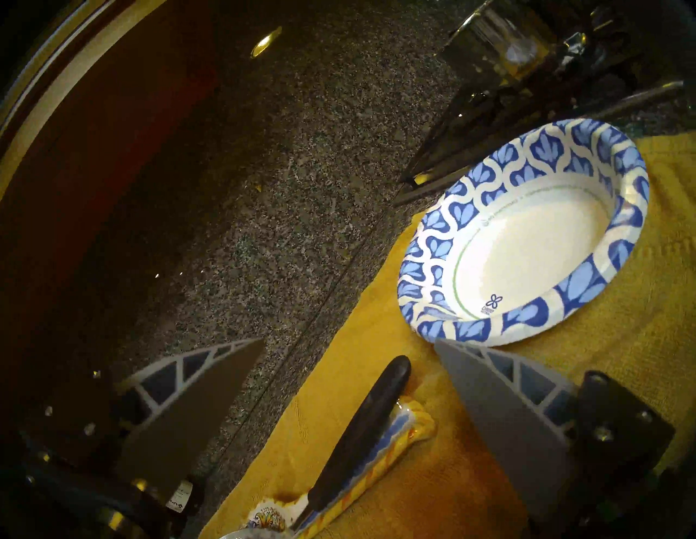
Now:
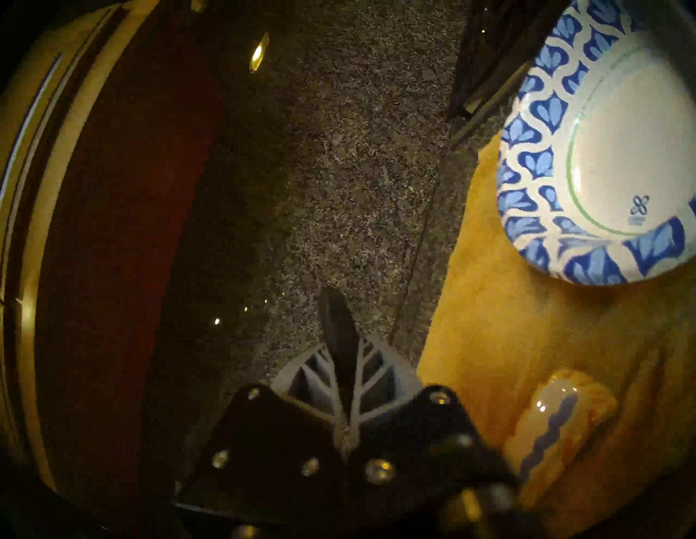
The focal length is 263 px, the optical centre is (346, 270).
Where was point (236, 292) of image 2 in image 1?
[161, 266]
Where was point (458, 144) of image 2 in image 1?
[399, 205]
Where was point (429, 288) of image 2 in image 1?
[336, 316]
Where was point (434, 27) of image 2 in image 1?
[422, 93]
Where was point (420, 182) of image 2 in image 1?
[360, 223]
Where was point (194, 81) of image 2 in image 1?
[195, 59]
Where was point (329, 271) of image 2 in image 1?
[256, 273]
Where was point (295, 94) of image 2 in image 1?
[280, 105]
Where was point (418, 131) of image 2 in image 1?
[373, 180]
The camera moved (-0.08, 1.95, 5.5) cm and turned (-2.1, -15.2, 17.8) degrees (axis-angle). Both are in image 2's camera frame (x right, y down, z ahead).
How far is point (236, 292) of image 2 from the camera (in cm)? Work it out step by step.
Same point in image 1: (161, 266)
Lens distortion: too large to triangulate
Depth ≈ 49.8 cm
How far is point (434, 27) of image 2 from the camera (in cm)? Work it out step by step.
Same point in image 1: (422, 93)
Lens distortion: too large to triangulate
Depth ≈ 51.7 cm
